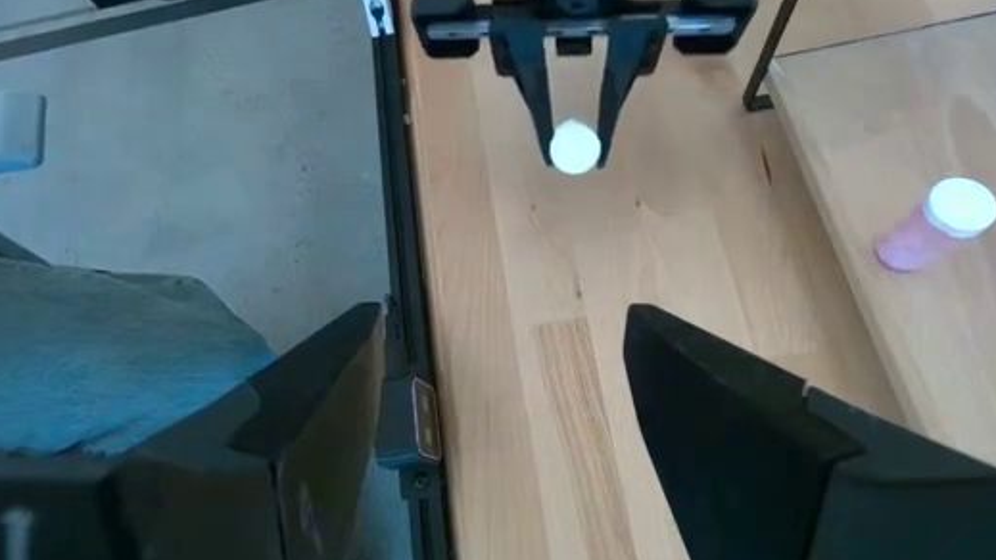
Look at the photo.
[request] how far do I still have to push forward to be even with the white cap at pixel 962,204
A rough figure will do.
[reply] 0.18 metres
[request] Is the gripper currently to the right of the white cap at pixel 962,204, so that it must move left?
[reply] nope
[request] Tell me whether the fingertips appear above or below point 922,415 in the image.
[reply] above
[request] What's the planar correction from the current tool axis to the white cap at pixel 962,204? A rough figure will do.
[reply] right: 0.22 metres and down: 0.03 metres
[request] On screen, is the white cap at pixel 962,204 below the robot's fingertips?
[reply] nope
